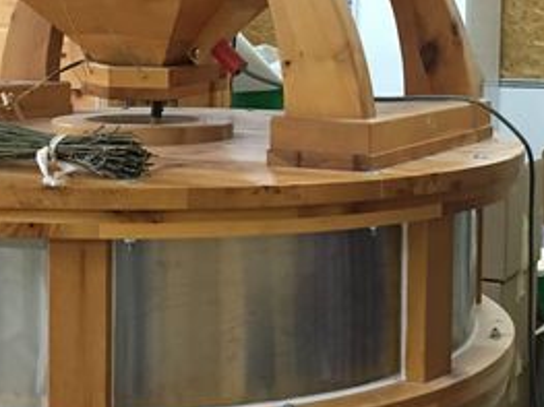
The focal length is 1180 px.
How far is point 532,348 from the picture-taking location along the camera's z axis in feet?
7.90

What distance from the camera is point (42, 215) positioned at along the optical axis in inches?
60.9

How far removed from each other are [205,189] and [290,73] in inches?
11.8

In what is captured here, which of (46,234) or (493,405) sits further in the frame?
(493,405)

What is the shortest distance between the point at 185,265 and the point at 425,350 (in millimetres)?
414

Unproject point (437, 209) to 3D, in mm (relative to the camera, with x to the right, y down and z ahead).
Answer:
(247, 9, 1750)

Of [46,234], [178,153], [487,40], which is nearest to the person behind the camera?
[46,234]

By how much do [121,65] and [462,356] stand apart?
0.78 m

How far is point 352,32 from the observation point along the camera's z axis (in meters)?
1.73

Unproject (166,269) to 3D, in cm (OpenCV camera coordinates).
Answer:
(-14, 9, 162)

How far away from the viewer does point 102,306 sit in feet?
5.20

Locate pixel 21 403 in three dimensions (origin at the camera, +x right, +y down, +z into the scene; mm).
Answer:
(-346, 278, 1668)

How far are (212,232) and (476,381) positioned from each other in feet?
1.83

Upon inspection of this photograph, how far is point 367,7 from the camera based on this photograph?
20.9 feet

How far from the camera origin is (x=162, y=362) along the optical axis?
1651mm

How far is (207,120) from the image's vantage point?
87.7 inches

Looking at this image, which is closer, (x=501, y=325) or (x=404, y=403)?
(x=404, y=403)

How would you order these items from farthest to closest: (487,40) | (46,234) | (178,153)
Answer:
(487,40) > (178,153) > (46,234)

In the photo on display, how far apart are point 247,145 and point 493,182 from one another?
437 mm

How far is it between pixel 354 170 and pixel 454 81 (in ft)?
2.20

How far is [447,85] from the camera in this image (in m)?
2.29

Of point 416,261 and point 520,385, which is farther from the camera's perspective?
point 520,385

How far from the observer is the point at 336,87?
173 cm
